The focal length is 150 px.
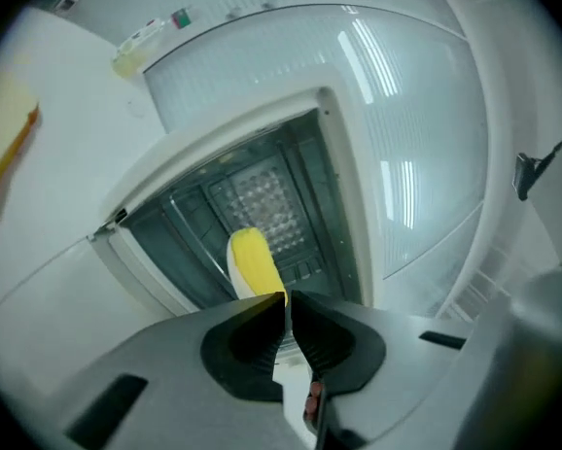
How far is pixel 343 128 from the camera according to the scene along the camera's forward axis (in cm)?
8.8

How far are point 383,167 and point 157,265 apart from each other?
1.815 feet

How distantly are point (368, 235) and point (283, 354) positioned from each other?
0.272 metres

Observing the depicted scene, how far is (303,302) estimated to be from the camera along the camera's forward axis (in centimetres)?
8.9

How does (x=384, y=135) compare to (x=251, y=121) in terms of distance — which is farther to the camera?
(x=384, y=135)

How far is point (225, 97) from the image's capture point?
0.860ft

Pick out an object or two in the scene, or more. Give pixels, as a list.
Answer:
- dish (237, 268)

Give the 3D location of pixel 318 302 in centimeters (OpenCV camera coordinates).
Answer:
(2.3, 4.8, 8.3)

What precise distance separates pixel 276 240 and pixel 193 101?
1.363 ft

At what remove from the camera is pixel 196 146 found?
8.3cm

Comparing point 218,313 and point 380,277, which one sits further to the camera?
point 380,277

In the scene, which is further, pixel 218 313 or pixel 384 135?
pixel 384 135

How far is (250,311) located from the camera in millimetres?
75

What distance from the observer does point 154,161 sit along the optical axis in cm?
8.1

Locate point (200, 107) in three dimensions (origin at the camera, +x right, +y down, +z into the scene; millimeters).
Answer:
(-190, -276, 264)

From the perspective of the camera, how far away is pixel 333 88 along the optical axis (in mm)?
72

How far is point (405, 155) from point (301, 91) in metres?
0.501

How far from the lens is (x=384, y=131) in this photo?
1.064 ft
